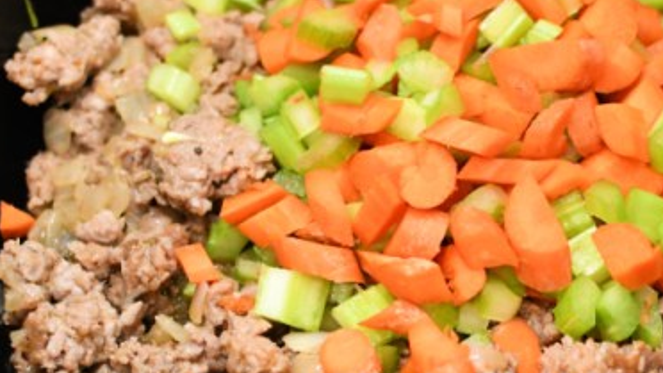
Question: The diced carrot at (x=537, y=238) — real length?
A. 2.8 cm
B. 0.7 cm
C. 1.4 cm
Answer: A

